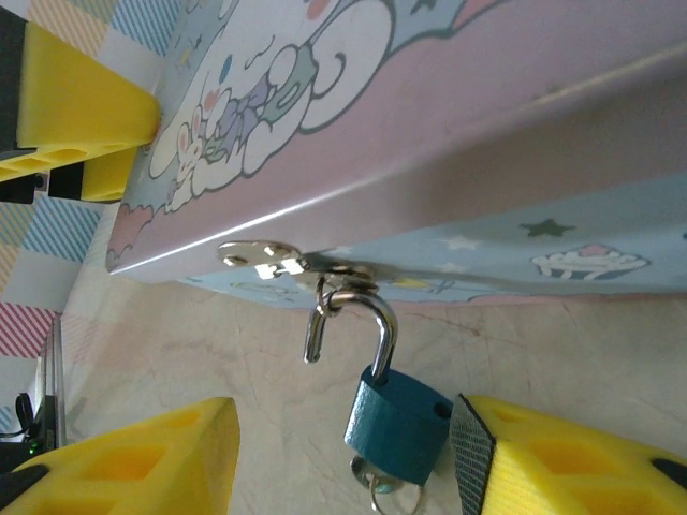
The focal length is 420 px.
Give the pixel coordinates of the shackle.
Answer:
(371, 322)

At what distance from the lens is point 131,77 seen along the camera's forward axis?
63.1 centimetres

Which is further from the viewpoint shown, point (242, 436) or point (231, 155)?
point (242, 436)

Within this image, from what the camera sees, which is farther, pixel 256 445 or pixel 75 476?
pixel 256 445

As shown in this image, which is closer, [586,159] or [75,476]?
[586,159]

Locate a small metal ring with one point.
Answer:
(381, 496)

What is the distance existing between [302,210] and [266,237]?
0.015 metres

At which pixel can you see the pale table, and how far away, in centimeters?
(216, 355), 22.1 centimeters

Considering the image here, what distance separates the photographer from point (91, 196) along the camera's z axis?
0.195 metres

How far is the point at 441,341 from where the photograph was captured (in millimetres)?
121

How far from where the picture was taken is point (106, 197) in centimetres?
20.1

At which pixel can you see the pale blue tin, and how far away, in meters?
(484,129), 0.038 meters

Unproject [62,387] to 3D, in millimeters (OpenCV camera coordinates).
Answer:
(-313, 146, 473)

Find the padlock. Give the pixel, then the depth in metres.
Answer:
[397,416], 0.095 metres

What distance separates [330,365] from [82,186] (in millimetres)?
143

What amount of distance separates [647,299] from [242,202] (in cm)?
8.4

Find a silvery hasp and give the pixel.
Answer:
(268, 258)

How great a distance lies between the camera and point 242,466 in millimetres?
176

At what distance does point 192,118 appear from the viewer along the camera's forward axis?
0.355ft

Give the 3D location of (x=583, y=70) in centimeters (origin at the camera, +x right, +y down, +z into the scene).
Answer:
(1.9, -1.5, 3.2)

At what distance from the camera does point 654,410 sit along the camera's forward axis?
8.1cm

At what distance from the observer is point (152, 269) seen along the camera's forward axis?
4.32 inches

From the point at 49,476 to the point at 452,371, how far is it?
0.301 ft
